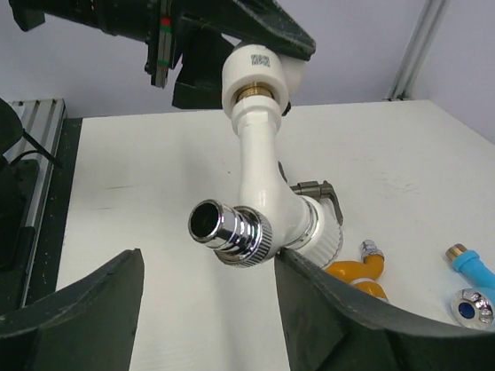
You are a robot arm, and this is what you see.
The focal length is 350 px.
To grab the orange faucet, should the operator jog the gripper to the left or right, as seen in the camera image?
right
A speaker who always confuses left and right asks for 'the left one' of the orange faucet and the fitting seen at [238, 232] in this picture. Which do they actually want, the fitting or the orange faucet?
the orange faucet
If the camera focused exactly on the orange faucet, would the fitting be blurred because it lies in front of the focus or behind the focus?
in front of the focus
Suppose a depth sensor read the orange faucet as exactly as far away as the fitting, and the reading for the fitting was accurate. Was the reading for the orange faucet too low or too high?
too low
